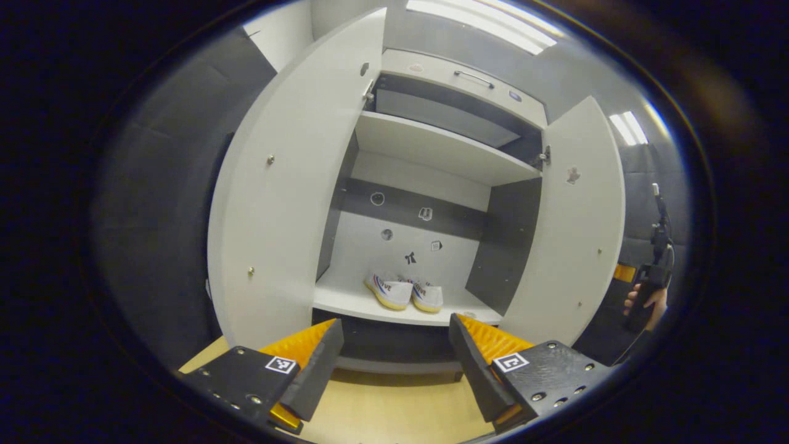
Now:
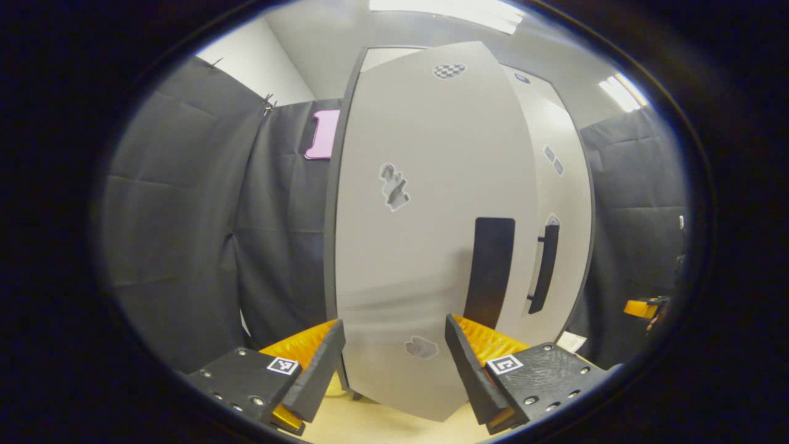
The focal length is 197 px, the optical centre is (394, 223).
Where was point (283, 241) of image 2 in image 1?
hidden
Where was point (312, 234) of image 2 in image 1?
hidden
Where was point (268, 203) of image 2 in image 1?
hidden
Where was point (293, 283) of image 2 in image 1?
hidden
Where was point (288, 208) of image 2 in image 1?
hidden
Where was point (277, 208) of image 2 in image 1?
hidden
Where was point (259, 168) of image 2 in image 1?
hidden
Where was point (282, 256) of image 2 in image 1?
hidden
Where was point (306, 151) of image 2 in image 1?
hidden
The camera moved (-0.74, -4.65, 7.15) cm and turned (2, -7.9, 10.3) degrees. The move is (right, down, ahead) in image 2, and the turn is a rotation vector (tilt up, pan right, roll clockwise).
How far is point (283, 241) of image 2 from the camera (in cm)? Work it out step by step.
Same point in image 1: hidden, so can't triangulate
Estimated depth ≈ 82.9 cm
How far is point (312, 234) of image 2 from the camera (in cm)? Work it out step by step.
Same point in image 1: hidden, so can't triangulate
Estimated depth ≈ 85.8 cm
